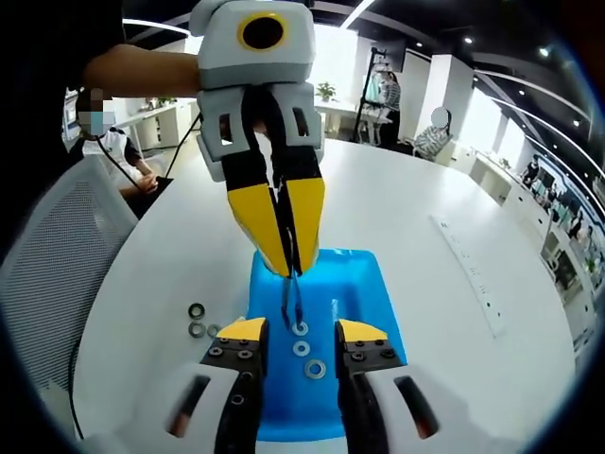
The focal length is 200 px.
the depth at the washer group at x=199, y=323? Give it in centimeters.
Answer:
17 centimeters.
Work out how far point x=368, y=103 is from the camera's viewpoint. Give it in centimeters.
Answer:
149 centimeters.
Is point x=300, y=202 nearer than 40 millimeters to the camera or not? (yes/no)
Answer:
No.
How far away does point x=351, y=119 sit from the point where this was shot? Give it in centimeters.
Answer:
243 centimeters.
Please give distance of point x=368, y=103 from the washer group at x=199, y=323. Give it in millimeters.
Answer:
1963 millimeters.
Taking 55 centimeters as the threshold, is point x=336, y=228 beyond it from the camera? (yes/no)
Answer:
No.
